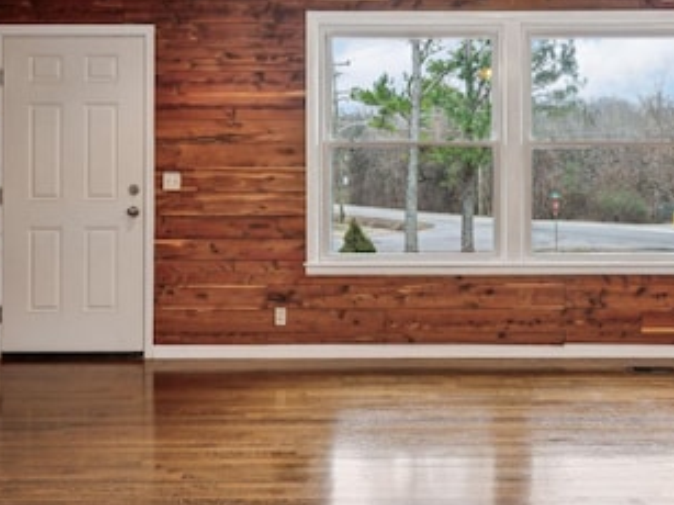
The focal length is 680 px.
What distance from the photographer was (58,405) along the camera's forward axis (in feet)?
12.4

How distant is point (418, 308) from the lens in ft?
14.1

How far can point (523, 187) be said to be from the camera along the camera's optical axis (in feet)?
13.6

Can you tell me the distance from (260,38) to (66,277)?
195 centimetres

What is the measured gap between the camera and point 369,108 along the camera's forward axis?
430cm

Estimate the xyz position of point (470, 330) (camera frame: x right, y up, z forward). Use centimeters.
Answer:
(86, -48, 425)

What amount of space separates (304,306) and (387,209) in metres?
0.80

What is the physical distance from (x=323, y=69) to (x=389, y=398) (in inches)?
81.0

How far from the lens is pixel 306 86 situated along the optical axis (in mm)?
4238

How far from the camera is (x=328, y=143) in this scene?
4.30m

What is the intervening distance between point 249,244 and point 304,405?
48.0 inches

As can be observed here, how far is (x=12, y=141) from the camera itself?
455 centimetres

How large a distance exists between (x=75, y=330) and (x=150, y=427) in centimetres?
145

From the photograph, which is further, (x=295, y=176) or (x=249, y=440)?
(x=295, y=176)

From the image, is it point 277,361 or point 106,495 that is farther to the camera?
point 277,361

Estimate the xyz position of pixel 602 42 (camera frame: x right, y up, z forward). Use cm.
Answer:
(171, 134, 404)

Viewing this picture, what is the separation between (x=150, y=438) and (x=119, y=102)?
2.17 meters

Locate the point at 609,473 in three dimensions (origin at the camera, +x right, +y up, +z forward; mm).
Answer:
(1081, -862, 2656)

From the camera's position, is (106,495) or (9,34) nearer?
(106,495)

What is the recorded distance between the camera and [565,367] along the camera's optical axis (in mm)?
3978

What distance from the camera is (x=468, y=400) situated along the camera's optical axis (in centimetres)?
351
